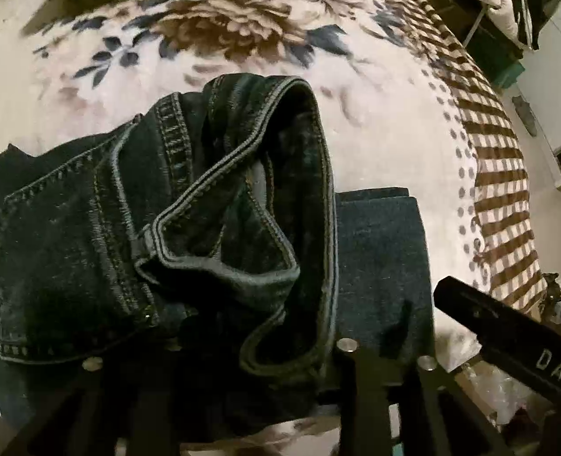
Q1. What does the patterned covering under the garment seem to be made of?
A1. Soft fabric

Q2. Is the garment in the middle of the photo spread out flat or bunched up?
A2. Bunched up

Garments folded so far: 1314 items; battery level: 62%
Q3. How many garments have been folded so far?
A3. 1314 items

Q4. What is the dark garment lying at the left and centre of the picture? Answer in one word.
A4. Jeans

Q5. how far is the point at 442,104 from the point at 382,258 in real life
A5. 7.5 in

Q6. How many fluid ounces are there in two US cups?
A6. Two US cups hold 16 US fluid ounces.

